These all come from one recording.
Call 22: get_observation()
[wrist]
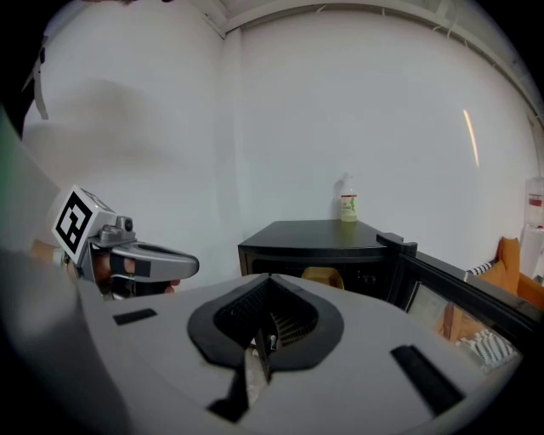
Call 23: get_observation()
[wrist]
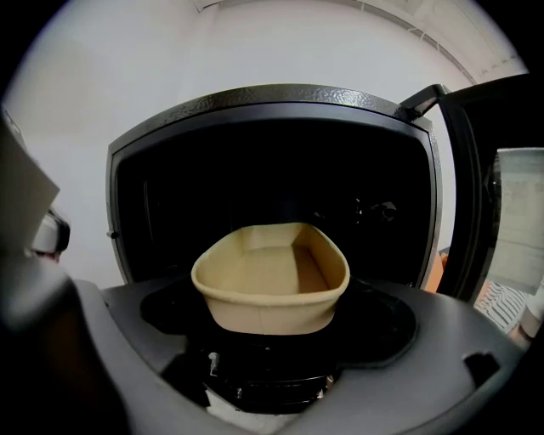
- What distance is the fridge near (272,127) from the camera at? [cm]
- The camera is 8.1 centimeters from the fridge near (272,127).
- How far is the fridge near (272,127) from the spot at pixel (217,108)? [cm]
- It's about 4.4 centimeters.
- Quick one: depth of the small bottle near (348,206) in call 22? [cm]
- Looks like 45.8 centimeters.
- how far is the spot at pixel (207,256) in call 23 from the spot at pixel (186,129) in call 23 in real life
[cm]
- About 11.3 centimeters apart.
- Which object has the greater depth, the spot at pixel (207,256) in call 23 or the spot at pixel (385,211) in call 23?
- It's the spot at pixel (385,211) in call 23.
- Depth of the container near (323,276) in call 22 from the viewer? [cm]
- It's roughly 38.8 centimeters from the lens.
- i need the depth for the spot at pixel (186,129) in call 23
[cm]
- 9.1 centimeters or so.
